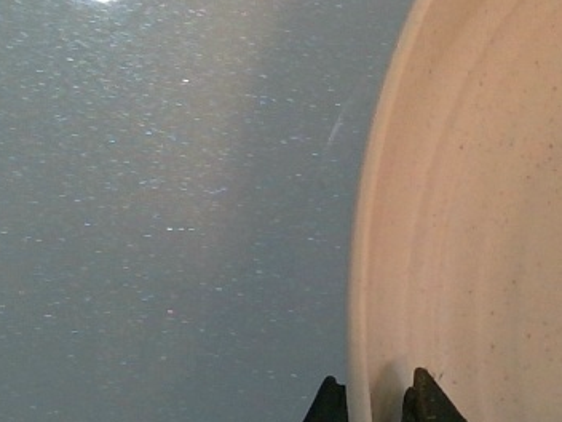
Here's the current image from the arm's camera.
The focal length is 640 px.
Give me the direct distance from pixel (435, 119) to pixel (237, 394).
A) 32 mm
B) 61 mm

B

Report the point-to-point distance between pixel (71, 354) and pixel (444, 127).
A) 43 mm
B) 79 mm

B

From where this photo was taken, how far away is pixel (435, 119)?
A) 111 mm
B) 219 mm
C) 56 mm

A

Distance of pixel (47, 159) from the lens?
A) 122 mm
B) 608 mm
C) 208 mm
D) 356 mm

A

